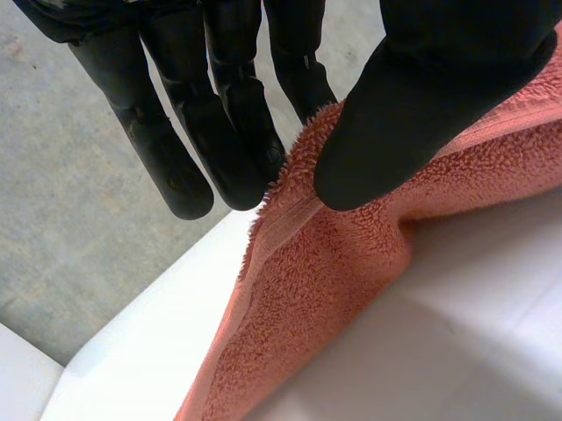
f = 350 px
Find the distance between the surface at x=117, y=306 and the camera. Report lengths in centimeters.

approximately 61.4 cm

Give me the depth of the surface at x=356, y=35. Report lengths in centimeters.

approximately 68.2 cm

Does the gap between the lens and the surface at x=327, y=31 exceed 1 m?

nope

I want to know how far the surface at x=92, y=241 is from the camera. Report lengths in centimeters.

approximately 58.8 cm

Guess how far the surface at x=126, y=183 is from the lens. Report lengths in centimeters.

approximately 59.0 cm

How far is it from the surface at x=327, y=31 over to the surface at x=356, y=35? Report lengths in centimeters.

approximately 6.2 cm

